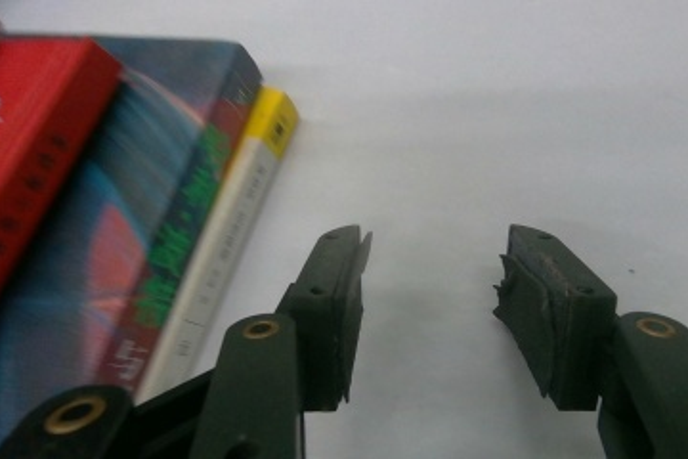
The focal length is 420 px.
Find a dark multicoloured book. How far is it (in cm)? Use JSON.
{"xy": [88, 295], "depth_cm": 10.1}
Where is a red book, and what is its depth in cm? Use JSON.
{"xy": [56, 73], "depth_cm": 11.5}
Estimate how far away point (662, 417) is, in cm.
5.1
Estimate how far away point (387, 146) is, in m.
0.141
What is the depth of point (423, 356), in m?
0.111
